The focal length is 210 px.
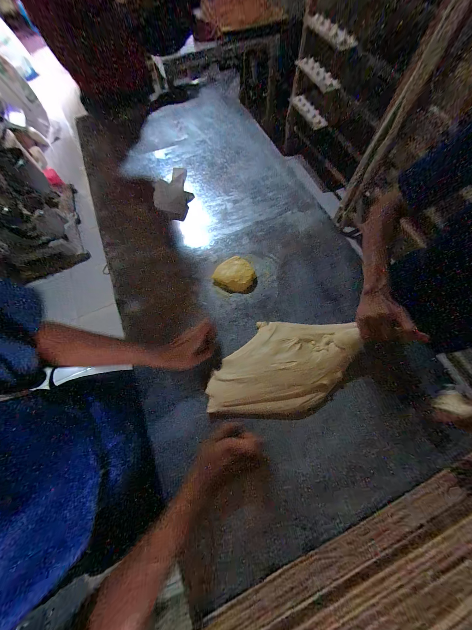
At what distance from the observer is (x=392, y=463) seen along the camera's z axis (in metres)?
0.374

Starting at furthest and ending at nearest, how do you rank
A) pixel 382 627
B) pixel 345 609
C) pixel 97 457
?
pixel 97 457 > pixel 345 609 > pixel 382 627

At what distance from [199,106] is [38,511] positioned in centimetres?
117.2

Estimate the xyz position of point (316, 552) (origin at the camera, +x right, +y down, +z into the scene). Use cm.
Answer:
(13.4, 39.4, 34.4)

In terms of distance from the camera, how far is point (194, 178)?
67.4 cm

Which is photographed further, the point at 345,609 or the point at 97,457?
the point at 97,457

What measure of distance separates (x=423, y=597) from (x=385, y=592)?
0.135ft

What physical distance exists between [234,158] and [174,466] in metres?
0.889

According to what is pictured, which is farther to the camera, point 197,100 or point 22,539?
point 197,100

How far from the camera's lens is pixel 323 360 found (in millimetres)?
433

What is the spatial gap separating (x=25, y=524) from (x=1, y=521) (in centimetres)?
2.9

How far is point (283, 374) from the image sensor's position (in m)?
0.420

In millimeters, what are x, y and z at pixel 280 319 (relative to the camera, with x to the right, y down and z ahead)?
(106, 10, 497)

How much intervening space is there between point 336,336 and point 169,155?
32.95 inches

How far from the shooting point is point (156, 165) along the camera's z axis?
745 mm

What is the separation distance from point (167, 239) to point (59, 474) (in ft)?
1.997

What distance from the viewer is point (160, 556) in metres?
0.314

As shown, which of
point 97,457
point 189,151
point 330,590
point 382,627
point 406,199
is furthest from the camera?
point 189,151

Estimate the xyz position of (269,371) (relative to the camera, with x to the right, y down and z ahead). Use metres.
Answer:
(0.069, 0.116, 0.422)

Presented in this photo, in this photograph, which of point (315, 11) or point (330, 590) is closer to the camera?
point (330, 590)

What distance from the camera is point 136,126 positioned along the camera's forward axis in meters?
0.657

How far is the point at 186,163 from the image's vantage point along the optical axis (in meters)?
0.744

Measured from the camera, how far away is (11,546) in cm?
28.1
